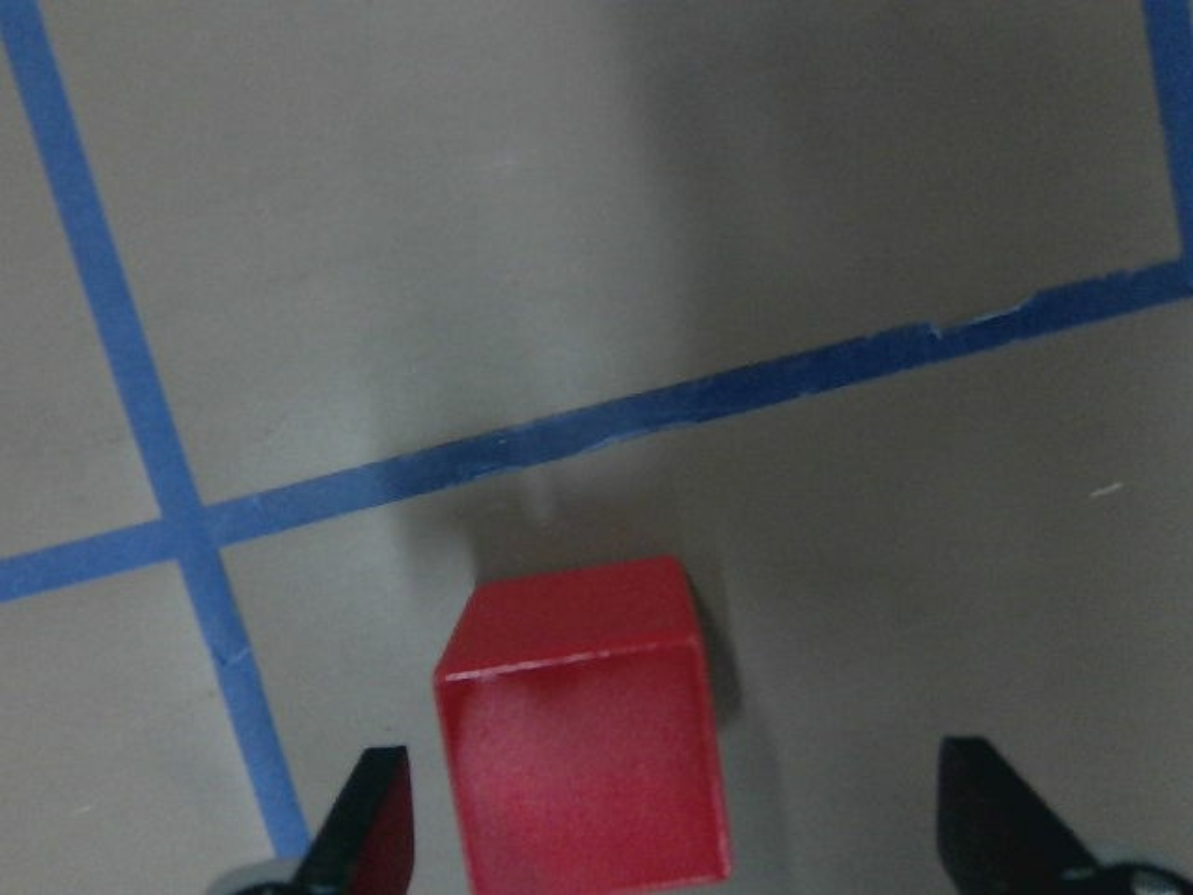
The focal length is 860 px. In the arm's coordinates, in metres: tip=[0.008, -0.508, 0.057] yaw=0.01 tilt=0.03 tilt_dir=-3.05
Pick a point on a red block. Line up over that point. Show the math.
Red block: pixel (573, 700)
Spot straight below the gripper: (668, 761)
Error right in the image ≈ -0.017 m
Error up in the image ≈ 0.014 m
Image right, in the arm's axes = (cos(yaw), sin(yaw)) = (cos(0.01), sin(0.01)) = (1.000, 0.010)
Image up, in the arm's axes = (-sin(yaw), cos(yaw)) = (-0.010, 1.000)
Move = error right * image right + error up * image up = -0.017 * (1.000, 0.010) + 0.014 * (-0.010, 1.000) = (-0.017, 0.014) m
Target = tip + move = (0.008, -0.508) + (-0.017, 0.014) = (-0.009, -0.494) m
Length of the move = sqrt((-0.017)^2 + 0.014^2) = 0.022 m
Lined up before moving (within 0.02 m)? 0.022 >= 0.02, so no
